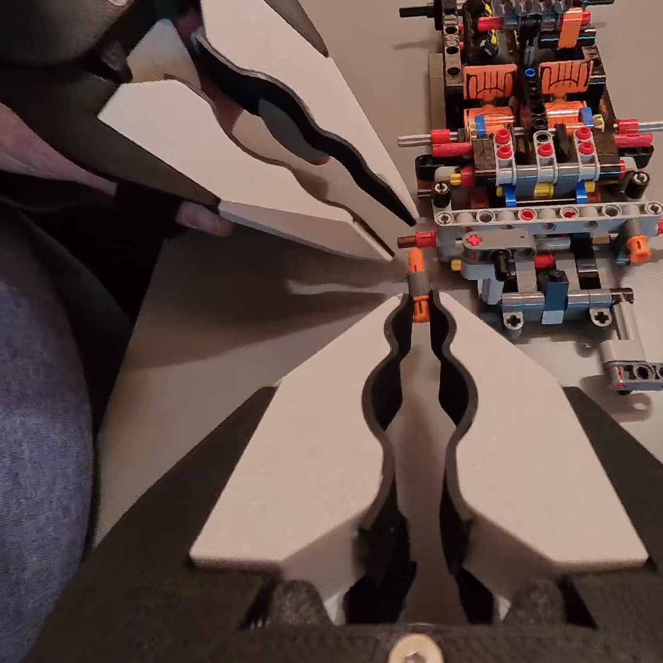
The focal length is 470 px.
- Which of the surface at (172, 181) and the surface at (61, 254) is the camera farther from?
- the surface at (61, 254)
- From where the camera stands, is the surface at (617, 49) or the surface at (645, 544) closer?
- the surface at (645, 544)
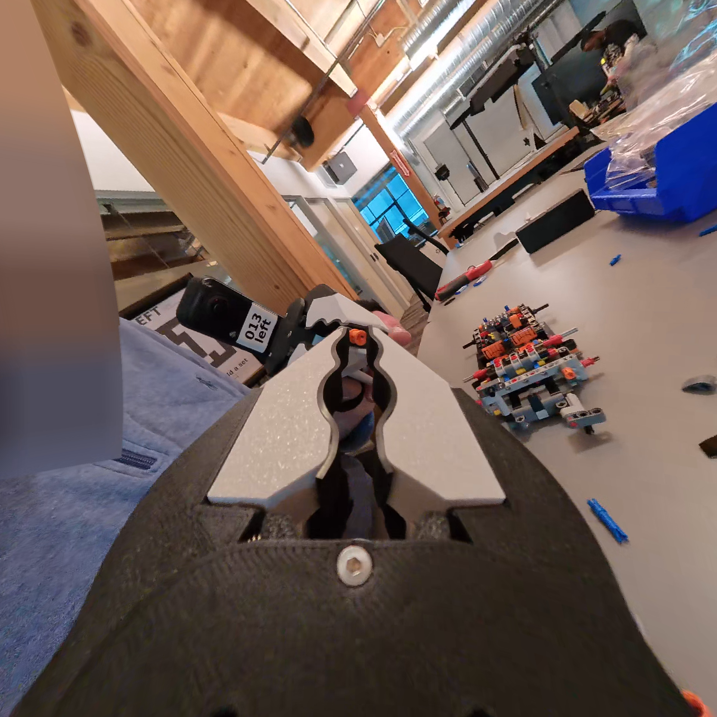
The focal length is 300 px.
- Which of the surface at (204, 26) and the surface at (648, 118) is the camera farther from?
- the surface at (204, 26)
- From where the camera stands, is the surface at (139, 516) or the surface at (178, 81) closer?
- the surface at (139, 516)
